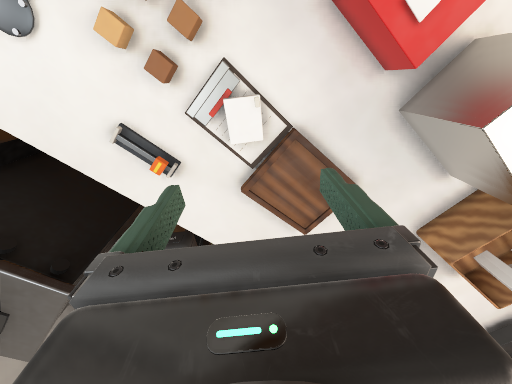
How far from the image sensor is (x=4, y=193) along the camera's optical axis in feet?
2.66

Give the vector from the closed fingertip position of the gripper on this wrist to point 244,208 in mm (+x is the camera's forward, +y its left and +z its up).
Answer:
(413, 28, -50)

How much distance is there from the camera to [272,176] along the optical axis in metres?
0.51

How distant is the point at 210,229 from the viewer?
24.00 inches

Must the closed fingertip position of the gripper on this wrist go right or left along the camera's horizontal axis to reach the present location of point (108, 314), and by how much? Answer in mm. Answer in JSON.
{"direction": "left", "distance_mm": 37}

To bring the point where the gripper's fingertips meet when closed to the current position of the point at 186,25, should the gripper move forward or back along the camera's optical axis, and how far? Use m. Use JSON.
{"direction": "forward", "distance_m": 0.183}

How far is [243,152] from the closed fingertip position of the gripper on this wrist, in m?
0.34

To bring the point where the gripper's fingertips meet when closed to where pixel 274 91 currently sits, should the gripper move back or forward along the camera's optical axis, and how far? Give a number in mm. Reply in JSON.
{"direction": "forward", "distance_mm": 269}

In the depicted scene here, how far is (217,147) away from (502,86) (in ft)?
1.64

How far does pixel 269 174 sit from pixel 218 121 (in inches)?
6.75

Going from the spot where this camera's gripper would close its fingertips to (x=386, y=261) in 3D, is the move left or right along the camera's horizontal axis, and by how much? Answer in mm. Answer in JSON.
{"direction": "right", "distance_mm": 45}

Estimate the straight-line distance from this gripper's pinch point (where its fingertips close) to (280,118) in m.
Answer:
0.34

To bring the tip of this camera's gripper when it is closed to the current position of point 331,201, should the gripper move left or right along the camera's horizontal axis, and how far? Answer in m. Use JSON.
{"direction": "right", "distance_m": 0.057}

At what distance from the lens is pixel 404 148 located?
1.653ft

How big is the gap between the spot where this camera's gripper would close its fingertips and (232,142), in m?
0.32

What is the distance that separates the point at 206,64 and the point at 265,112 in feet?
0.49

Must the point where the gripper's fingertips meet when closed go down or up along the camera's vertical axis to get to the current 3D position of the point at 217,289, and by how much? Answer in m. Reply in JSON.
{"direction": "down", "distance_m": 0.033}

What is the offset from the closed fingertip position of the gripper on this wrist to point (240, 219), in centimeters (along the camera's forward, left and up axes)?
(43.1, 4.1, -8.4)

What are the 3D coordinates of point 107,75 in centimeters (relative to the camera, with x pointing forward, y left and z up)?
(40.9, 29.8, 23.4)

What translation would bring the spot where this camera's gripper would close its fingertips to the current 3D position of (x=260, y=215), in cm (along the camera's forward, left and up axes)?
(42.6, -1.7, -7.2)
